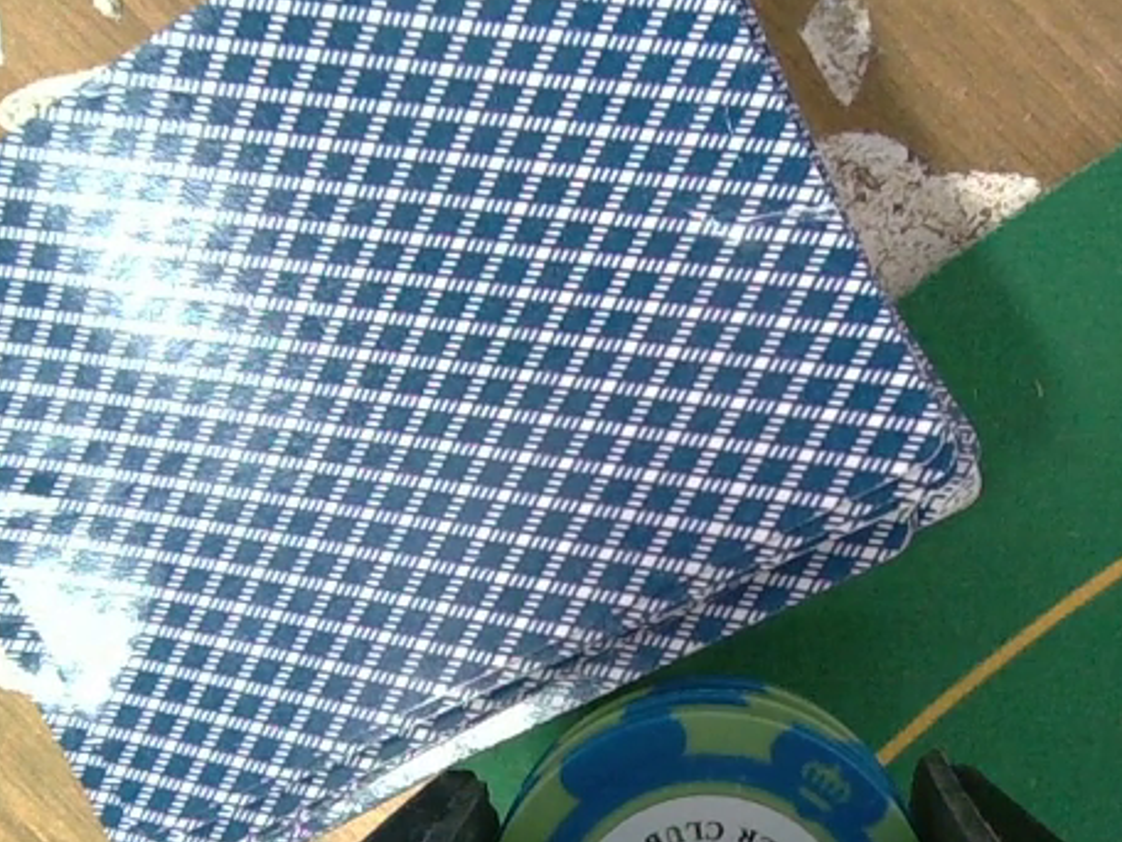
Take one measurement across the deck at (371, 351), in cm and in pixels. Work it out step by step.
Physical size: about 6.9 cm
Edge pixels: (199, 5), (553, 714)
Apparent size = sqrt((553 - 199)^2 + (714 - 5)^2) = 792 px
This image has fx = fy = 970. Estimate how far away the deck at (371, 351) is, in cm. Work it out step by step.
Distance = focal length * physical size / apparent size = 970 * 6.9 / 792 = 8.5 cm
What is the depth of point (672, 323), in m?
0.081
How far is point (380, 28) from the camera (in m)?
0.080
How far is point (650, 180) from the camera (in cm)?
8.0
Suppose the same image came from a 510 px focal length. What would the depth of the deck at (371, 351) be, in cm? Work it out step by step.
Distance = focal length * physical size / apparent size = 510 * 6.9 / 792 = 4.4 cm
